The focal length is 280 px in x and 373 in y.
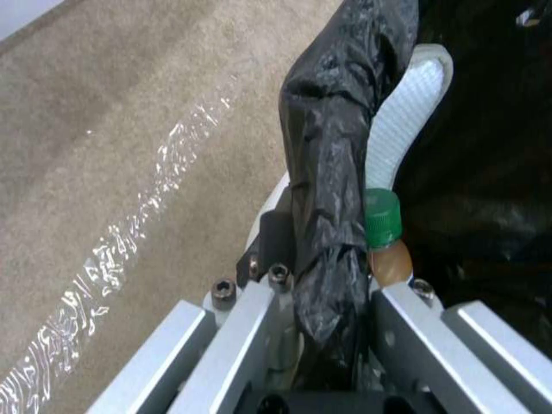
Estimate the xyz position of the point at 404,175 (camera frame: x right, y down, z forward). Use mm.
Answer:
(102, -18, 222)

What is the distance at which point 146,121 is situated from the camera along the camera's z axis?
406 millimetres

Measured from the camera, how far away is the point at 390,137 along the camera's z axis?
0.572ft

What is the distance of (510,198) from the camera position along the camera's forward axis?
184 mm

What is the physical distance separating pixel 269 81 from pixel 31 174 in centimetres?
36.1

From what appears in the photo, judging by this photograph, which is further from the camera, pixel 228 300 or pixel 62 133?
pixel 62 133

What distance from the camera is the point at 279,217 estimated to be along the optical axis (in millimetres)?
115

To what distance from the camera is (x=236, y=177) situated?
0.427 meters

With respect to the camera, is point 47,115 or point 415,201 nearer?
point 415,201

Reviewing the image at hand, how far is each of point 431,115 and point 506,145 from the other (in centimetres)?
4.6

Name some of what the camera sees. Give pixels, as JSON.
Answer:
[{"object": "green-capped bottle", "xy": [384, 230]}]

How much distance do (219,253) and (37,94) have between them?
285mm

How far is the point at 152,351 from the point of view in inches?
2.86

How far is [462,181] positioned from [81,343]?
382mm

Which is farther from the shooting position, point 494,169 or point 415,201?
point 415,201

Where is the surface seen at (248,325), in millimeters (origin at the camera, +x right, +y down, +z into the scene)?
(-8, 25, 79)

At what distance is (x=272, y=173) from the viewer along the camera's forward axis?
0.452 metres

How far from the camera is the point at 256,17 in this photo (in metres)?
0.547
